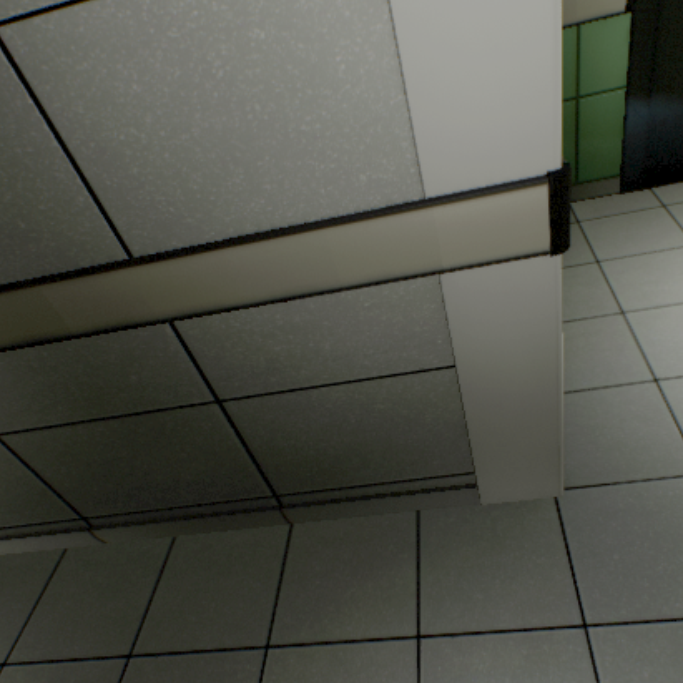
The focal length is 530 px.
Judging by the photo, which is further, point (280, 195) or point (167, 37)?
point (280, 195)

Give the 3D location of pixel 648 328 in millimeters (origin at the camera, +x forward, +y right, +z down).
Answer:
(2334, 1420, -59)

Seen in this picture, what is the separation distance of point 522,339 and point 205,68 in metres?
0.94

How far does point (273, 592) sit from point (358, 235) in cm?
128

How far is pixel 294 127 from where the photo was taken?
119 centimetres

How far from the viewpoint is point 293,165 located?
1.24m

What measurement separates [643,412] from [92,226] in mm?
1941

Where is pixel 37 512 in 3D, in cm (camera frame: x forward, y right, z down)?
(217, -119, 69)

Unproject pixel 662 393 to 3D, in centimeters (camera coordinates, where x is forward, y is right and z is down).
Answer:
(201, 130, 21)

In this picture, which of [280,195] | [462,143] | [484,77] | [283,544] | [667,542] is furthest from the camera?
[283,544]

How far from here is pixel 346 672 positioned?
151cm

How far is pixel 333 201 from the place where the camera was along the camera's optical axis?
1.27 metres

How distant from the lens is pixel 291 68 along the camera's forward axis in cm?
113

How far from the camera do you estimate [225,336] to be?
154cm

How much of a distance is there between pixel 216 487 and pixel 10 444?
69 cm

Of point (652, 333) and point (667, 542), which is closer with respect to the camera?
point (667, 542)

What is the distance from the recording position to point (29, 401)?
5.86 feet

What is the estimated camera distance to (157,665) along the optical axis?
172cm

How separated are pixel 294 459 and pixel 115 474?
0.67 metres

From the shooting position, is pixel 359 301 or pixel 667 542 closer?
pixel 359 301

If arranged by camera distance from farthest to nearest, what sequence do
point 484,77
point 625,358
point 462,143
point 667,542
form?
point 625,358, point 667,542, point 462,143, point 484,77

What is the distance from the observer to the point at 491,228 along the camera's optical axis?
3.98 feet

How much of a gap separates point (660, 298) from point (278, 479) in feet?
6.56
